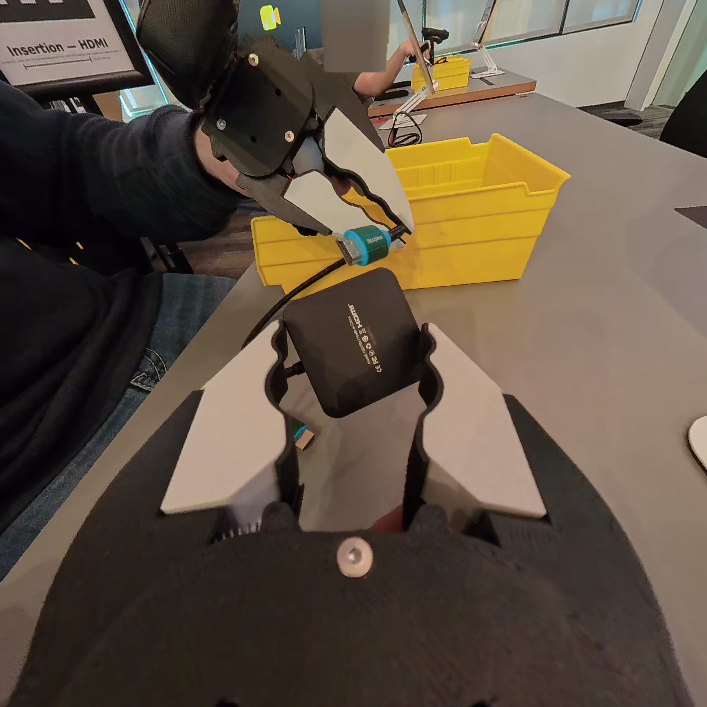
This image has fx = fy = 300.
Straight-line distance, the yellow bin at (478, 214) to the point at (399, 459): 22.4 centimeters.
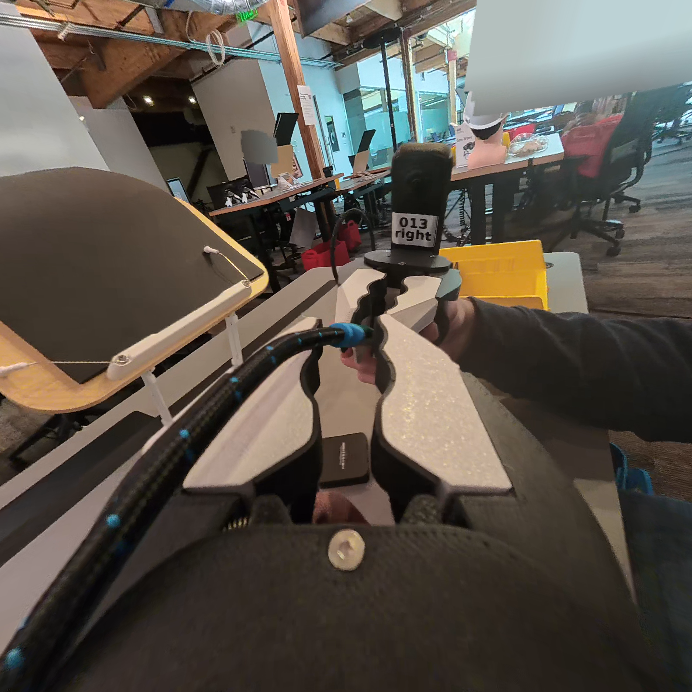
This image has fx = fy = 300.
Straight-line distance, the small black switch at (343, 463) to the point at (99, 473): 37.3 centimeters.
